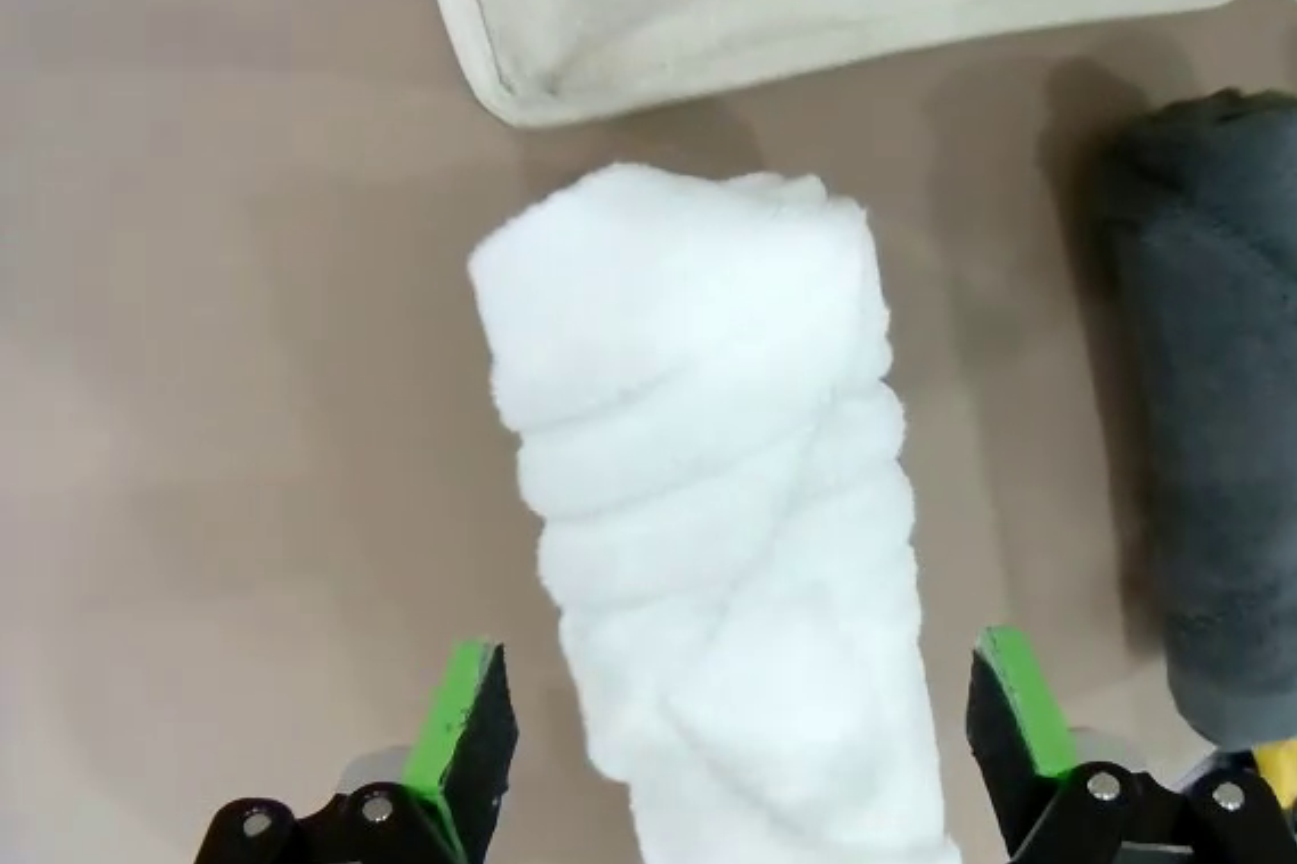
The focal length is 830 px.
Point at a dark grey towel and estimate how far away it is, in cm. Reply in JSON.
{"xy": [1218, 190], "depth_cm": 19.0}
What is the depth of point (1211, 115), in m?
0.194
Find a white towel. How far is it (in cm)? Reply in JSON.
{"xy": [687, 331], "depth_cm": 13.7}
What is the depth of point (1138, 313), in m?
0.222
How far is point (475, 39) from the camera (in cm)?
18.1
